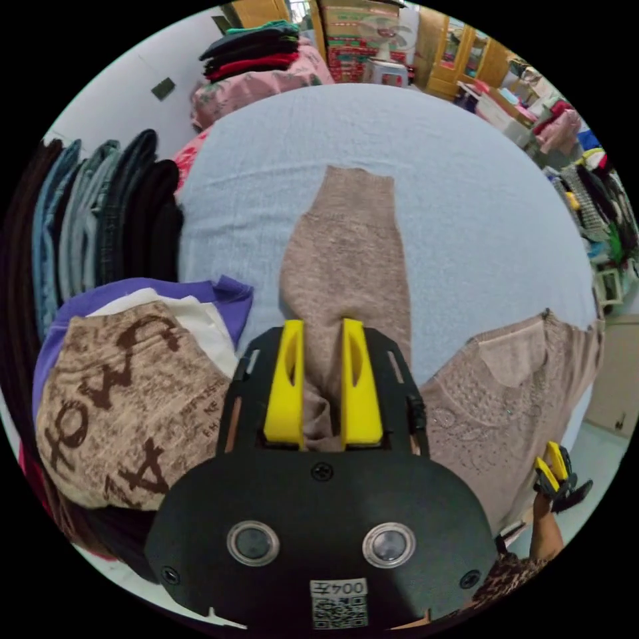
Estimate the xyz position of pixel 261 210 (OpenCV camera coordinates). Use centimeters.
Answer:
(-7.2, -14.0, 19.9)

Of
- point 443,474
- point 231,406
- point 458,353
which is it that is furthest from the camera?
point 458,353

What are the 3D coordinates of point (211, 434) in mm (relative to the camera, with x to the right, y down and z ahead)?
(-69, 69, 95)

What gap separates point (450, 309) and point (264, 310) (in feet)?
0.67

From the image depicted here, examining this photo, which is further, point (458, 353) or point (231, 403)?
point (458, 353)

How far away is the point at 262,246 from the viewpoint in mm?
199

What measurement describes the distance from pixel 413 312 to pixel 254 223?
0.687 feet

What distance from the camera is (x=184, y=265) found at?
0.21m

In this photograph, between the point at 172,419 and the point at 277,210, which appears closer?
the point at 172,419

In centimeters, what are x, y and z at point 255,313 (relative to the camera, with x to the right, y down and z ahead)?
(-7.2, -1.3, 19.9)

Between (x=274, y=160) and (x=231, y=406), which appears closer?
(x=231, y=406)

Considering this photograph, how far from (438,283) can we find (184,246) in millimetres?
328

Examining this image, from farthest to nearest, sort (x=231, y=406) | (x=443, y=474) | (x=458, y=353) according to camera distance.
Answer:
(x=458, y=353)
(x=231, y=406)
(x=443, y=474)

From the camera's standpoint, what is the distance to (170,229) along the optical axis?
0.18 metres

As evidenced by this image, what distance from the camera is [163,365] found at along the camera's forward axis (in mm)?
91

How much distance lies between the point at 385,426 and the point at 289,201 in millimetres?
238

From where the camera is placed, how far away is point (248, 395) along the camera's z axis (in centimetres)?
7.4

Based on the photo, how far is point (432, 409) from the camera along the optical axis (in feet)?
0.57

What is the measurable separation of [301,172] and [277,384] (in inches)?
9.90

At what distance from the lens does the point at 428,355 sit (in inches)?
7.05

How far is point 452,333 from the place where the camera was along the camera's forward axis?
6.93 inches

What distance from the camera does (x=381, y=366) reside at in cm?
8.8
